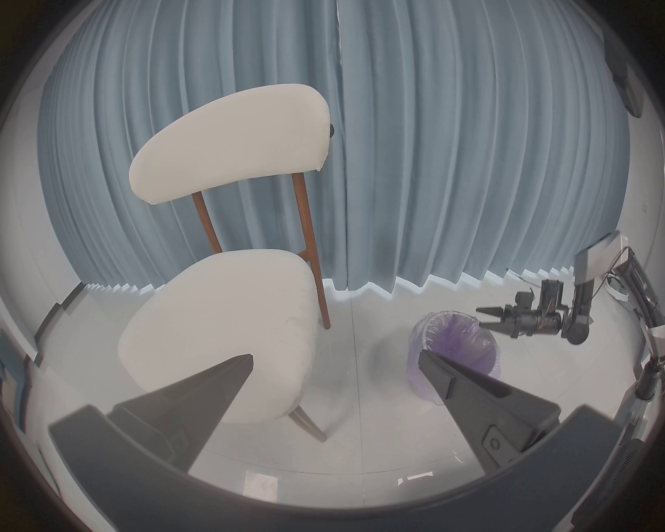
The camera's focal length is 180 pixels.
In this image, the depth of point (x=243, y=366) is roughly 0.085 meters.
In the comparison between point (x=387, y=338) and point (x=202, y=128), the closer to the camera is point (x=202, y=128).
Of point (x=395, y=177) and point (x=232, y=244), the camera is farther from point (x=232, y=244).
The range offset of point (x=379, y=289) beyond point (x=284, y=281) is 0.596 meters.
